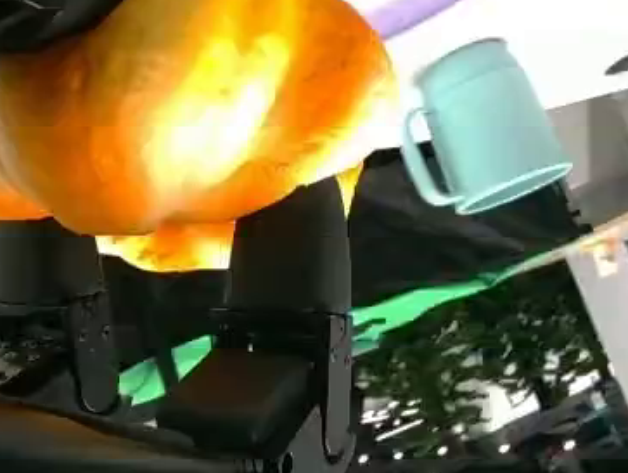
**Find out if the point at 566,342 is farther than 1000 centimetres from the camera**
No

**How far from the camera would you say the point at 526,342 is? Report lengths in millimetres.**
4214 millimetres

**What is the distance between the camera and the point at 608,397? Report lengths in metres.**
4.487 metres

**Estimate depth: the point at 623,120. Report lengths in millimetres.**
2136 millimetres

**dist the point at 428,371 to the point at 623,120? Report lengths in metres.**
2.654 metres

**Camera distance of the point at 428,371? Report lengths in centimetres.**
448.2 centimetres

